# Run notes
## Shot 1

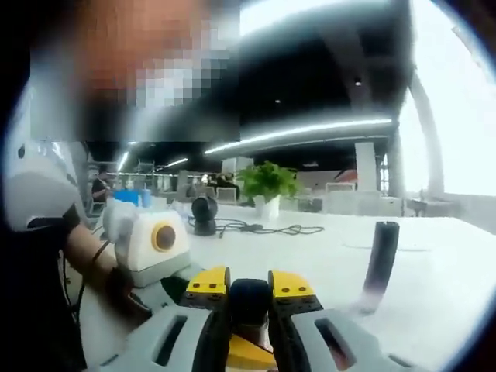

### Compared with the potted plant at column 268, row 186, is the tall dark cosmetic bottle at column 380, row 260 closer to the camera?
yes

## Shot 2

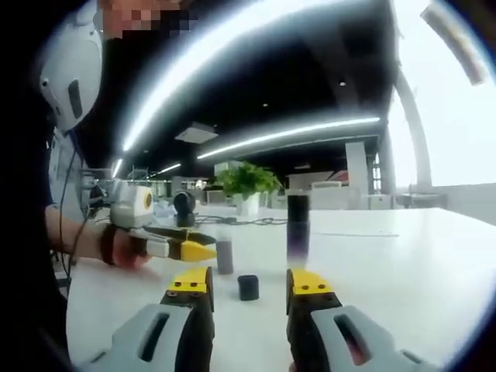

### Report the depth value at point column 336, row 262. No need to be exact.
approx. 25 cm

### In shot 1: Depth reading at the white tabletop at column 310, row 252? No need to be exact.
approx. 39 cm

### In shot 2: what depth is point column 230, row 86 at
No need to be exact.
approx. 228 cm

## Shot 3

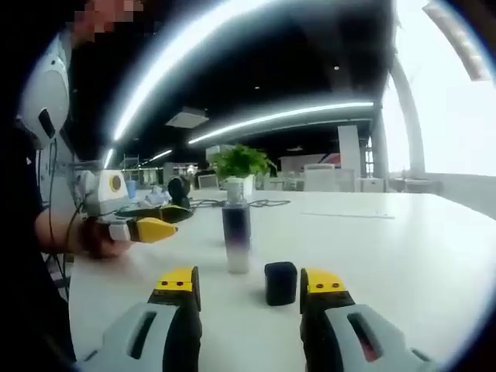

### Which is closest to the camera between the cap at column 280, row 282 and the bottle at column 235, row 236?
the cap

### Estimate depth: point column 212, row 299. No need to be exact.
approx. 14 cm

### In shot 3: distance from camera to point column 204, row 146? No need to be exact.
approx. 512 cm

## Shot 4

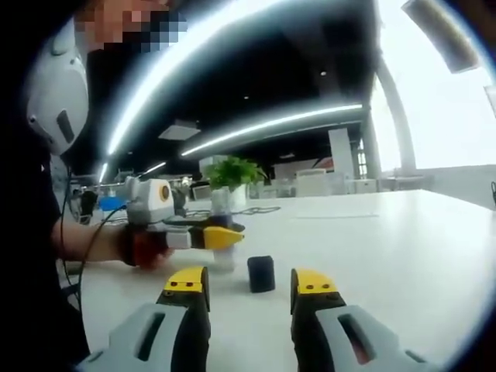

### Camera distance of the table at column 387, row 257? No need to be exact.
approx. 17 cm

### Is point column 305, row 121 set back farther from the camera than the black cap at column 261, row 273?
yes

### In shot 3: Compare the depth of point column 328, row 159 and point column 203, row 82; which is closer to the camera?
point column 203, row 82

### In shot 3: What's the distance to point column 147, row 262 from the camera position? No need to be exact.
approx. 20 cm

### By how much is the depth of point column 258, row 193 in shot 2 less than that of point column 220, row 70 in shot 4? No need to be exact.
112 cm

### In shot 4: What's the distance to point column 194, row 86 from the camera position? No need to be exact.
approx. 240 cm

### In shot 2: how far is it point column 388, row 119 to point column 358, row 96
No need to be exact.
approx. 115 cm

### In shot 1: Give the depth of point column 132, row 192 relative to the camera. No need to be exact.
approx. 107 cm

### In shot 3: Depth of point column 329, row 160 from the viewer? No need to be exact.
approx. 480 cm

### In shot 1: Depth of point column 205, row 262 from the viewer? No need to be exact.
approx. 33 cm

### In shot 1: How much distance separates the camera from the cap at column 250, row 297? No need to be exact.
approx. 8 cm

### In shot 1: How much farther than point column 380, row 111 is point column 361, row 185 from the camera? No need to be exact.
approx. 163 cm

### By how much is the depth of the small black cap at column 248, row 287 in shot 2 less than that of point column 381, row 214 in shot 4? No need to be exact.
21 cm

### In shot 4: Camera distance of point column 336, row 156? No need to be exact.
approx. 463 cm

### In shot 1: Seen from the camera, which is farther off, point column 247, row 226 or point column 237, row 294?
point column 247, row 226

